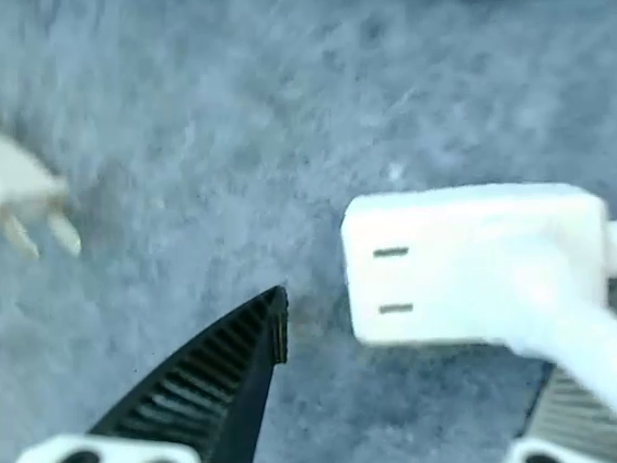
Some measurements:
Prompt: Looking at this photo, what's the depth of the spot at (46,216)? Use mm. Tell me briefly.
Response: From the lens, the spot at (46,216) is about 128 millimetres away.

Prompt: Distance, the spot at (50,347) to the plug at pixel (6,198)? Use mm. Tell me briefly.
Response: The straight-line distance between the spot at (50,347) and the plug at pixel (6,198) is 58 millimetres.

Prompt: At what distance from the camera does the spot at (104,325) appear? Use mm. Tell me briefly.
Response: The distance from the camera to the spot at (104,325) is 147 millimetres.

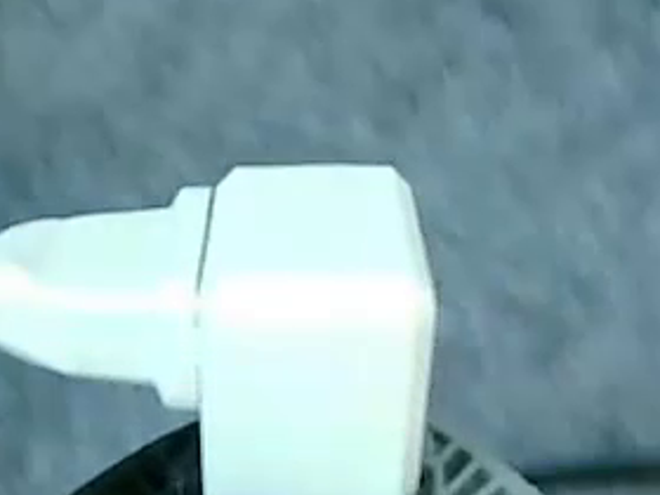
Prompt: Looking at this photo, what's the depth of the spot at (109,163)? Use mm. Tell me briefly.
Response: From the lens, the spot at (109,163) is about 193 millimetres away.

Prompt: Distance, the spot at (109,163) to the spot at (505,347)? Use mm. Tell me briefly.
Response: The straight-line distance between the spot at (109,163) and the spot at (505,347) is 79 millimetres.

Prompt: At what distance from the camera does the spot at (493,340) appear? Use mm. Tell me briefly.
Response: The distance from the camera to the spot at (493,340) is 194 millimetres.

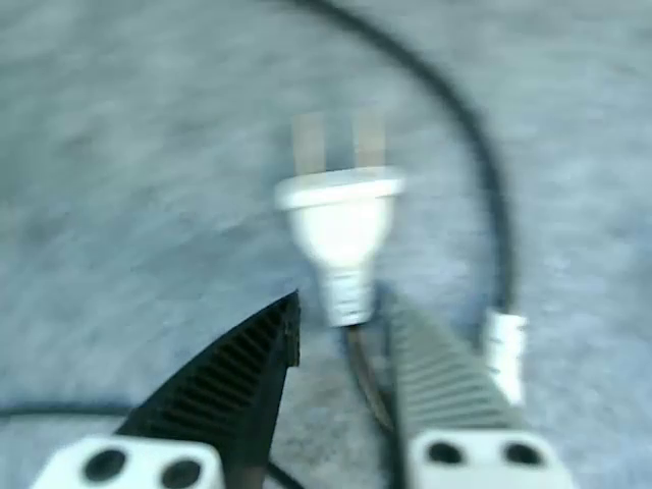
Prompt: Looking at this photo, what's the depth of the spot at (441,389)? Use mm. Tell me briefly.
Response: From the lens, the spot at (441,389) is about 90 millimetres away.

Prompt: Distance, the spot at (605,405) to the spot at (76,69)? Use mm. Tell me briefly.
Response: The straight-line distance between the spot at (605,405) and the spot at (76,69) is 141 millimetres.

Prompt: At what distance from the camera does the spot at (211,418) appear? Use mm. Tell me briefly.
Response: The distance from the camera to the spot at (211,418) is 87 millimetres.

